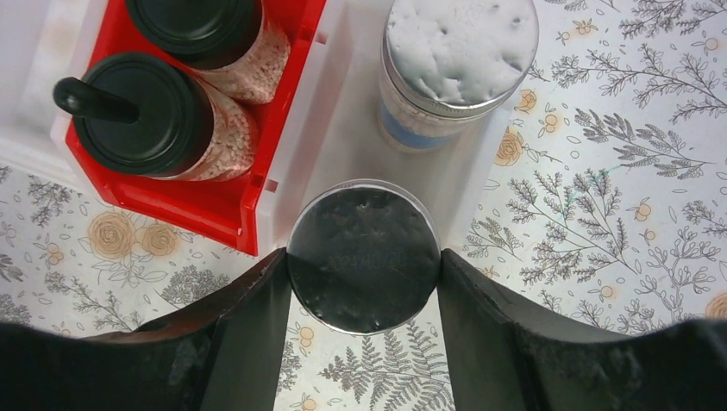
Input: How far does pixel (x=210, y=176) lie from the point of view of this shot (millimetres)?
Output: Looks like 253 millimetres.
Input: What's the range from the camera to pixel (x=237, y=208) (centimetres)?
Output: The camera is 27.2 centimetres from pixel (x=237, y=208).
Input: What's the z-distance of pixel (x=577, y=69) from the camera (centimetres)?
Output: 28.4 centimetres, roughly.
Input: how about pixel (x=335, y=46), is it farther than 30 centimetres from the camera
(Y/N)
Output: N
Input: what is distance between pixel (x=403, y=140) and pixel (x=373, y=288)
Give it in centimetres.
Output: Estimated: 12.0 centimetres.
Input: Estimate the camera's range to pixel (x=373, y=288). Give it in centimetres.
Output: 13.5 centimetres from the camera.
